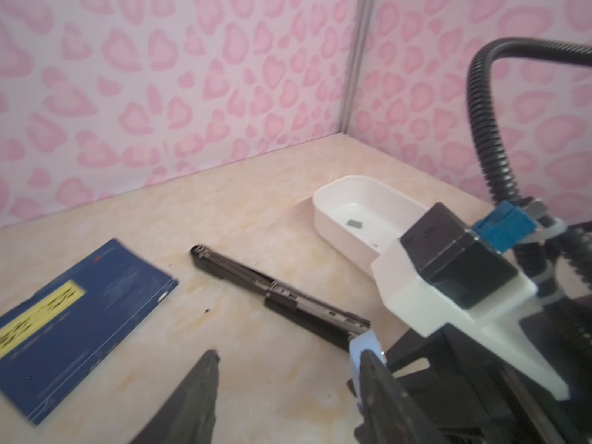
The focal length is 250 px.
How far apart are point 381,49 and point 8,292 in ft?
3.124

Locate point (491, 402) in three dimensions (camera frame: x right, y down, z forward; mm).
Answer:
(93, 81, 123)

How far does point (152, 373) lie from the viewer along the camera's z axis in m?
0.275

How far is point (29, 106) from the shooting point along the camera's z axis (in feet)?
1.284

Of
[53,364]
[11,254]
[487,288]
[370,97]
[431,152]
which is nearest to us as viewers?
[487,288]

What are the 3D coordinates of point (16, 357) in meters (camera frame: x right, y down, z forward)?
(-0.305, 0.138, 0.258)

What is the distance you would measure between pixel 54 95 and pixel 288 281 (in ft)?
1.607

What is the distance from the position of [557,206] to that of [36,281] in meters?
0.989

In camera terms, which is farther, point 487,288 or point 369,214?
point 369,214

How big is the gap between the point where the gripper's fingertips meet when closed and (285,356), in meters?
0.233

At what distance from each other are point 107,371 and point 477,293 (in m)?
0.357

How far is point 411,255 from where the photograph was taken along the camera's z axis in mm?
110

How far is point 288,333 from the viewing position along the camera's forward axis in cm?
32.5

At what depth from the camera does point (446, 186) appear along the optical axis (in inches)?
25.65

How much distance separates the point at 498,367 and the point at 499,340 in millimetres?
26

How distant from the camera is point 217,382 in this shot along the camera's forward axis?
0.092m

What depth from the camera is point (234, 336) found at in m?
0.316

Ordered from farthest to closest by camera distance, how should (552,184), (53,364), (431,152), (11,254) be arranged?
(431,152)
(552,184)
(11,254)
(53,364)

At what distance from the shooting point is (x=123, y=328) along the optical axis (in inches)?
11.78

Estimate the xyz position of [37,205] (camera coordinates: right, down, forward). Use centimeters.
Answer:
(-49.5, -2.9, 45.6)

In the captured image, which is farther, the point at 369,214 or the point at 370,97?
the point at 370,97

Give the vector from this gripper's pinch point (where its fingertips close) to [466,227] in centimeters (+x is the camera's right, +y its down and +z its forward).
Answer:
(6.8, -4.9, 0.2)

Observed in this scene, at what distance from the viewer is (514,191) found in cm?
11.2

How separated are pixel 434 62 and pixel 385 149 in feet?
0.825

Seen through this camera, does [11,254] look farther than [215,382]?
Yes

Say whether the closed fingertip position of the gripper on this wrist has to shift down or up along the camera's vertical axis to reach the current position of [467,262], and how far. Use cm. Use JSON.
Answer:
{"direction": "up", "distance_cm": 3.6}

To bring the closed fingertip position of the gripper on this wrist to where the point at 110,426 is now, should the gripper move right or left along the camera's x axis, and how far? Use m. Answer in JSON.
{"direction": "left", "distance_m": 0.178}
